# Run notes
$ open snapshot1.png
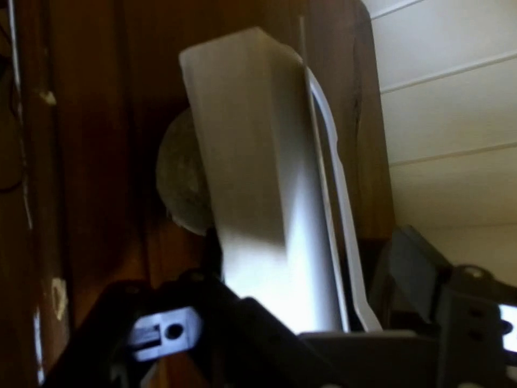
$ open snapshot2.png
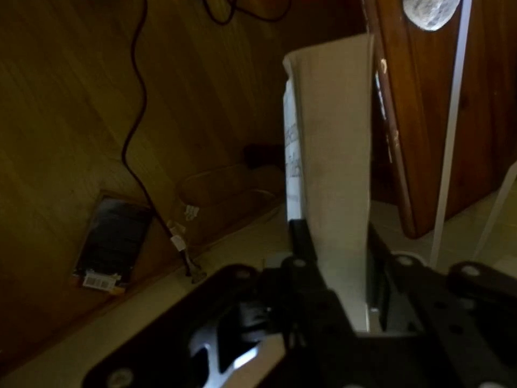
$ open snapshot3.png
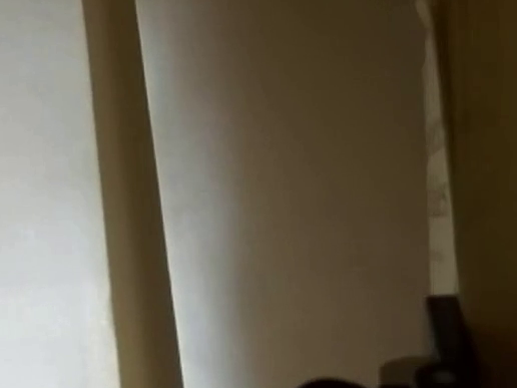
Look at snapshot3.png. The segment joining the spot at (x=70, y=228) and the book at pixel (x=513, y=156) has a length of 197 millimeters.
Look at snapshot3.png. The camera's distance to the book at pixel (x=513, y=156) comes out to 126 millimeters.
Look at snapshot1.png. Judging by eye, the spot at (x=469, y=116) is 399 millimeters from the camera.
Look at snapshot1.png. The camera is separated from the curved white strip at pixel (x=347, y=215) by 271 millimeters.
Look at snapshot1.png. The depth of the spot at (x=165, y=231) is 169 millimeters.
